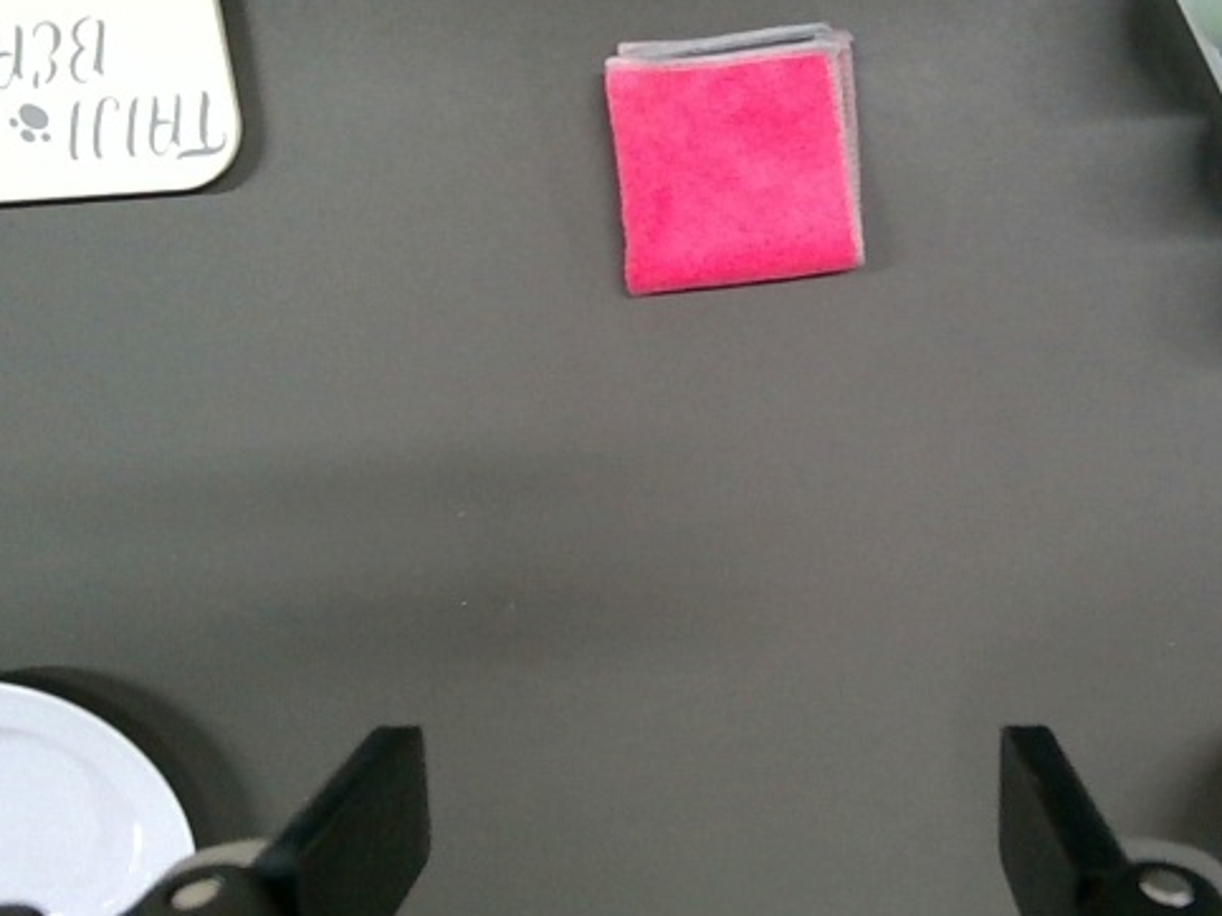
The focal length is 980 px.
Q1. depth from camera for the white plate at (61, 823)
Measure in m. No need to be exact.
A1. Around 0.56 m.

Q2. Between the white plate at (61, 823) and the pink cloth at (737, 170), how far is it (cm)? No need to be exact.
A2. Around 53 cm.

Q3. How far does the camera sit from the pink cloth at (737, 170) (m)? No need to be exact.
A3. Around 0.48 m.

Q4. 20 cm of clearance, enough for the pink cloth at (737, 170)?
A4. Yes.

